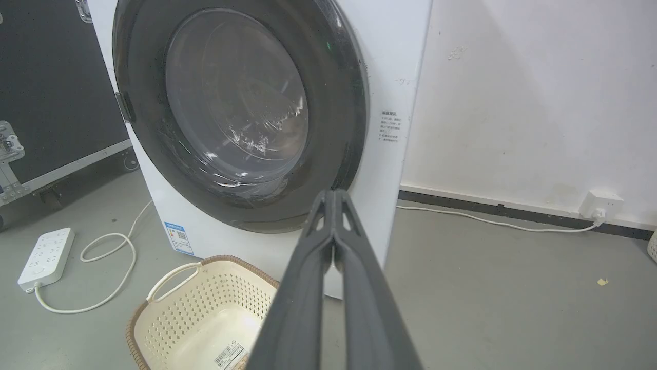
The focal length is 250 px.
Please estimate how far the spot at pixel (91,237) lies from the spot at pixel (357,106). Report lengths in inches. Roughly 41.3 inches.
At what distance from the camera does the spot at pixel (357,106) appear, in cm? Around 32.7 centimeters.
